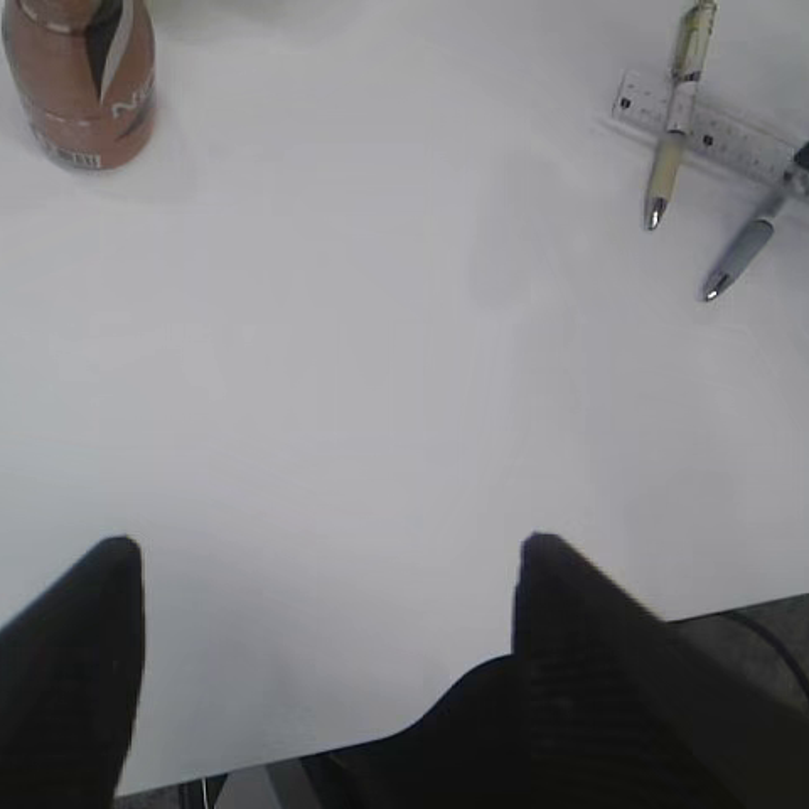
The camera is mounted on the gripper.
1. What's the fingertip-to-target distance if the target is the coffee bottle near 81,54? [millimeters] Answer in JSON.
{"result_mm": 247}
